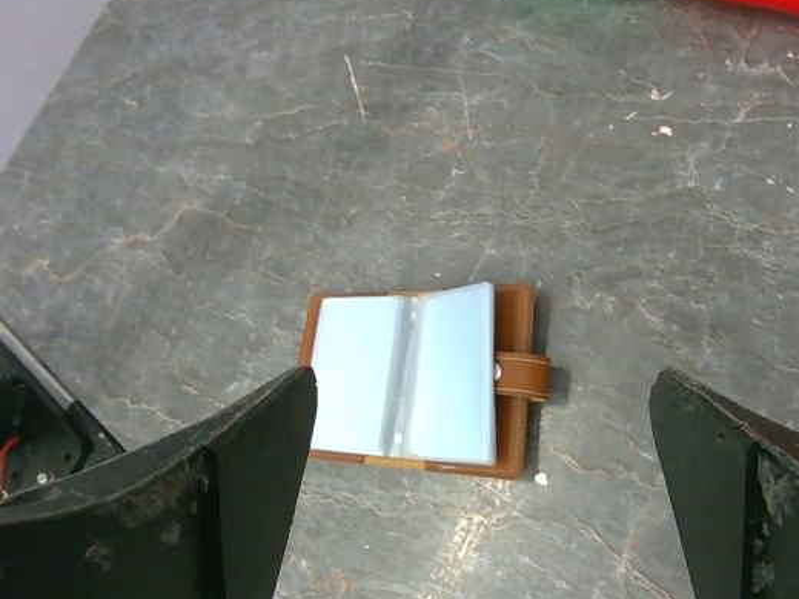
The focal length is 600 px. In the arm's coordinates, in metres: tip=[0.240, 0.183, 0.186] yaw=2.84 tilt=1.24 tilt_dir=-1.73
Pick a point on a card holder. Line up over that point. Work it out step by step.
Card holder: at (520, 370)
Spot straight below the gripper: (612, 449)
Error right in the image ≈ -0.039 m
Error up in the image ≈ 0.038 m
Image right, in the arm's axes = (cos(yaw), sin(yaw)) = (cos(2.84), sin(2.84)) = (-0.955, 0.297)
Image up, in the arm's axes = (-sin(yaw), cos(yaw)) = (-0.297, -0.955)
Move = error right × image right + error up × image up = -0.039 × (-0.955, 0.297) + 0.038 × (-0.297, -0.955) = (0.026, -0.048) m
Target = tip + move = (0.240, 0.183) + (0.026, -0.048) = (0.266, 0.135) m
Length of the move = √(0.026² + (-0.048)²) = 0.055 m
Already lined up (within 0.02 m)? 0.055 ≥ 0.02, so no
